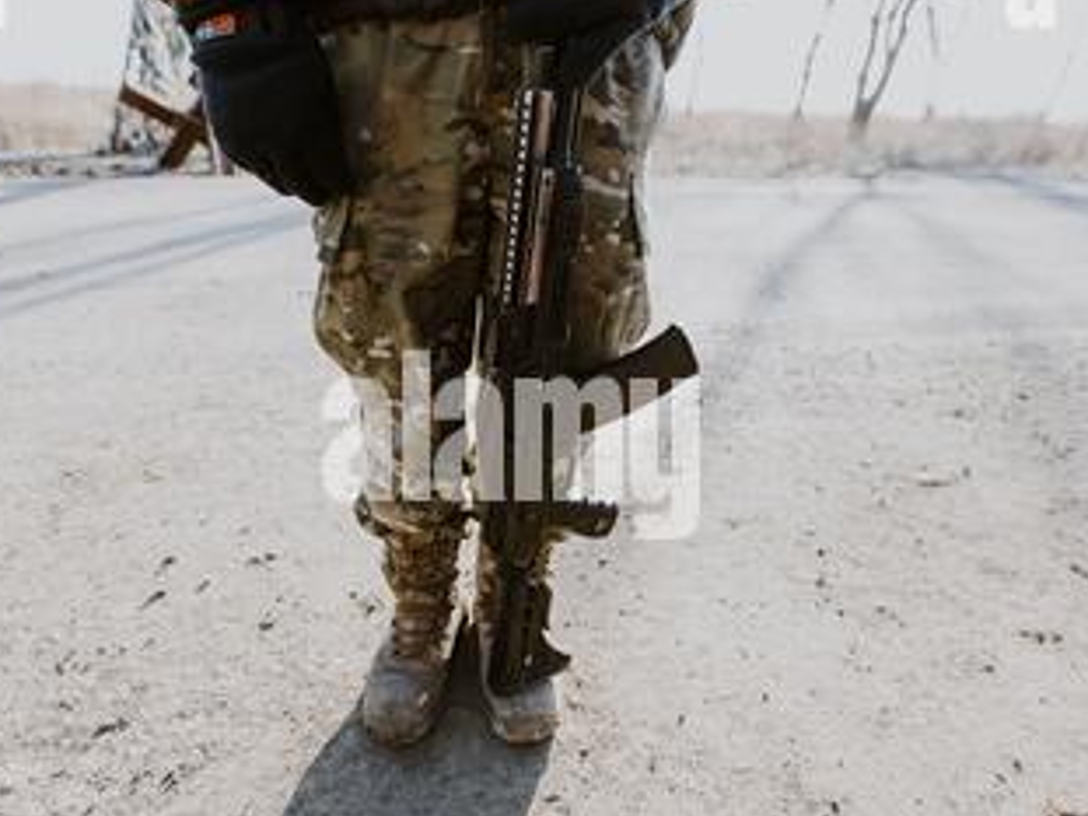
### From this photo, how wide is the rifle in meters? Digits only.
0.23

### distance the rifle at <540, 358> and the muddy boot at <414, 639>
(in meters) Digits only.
0.44

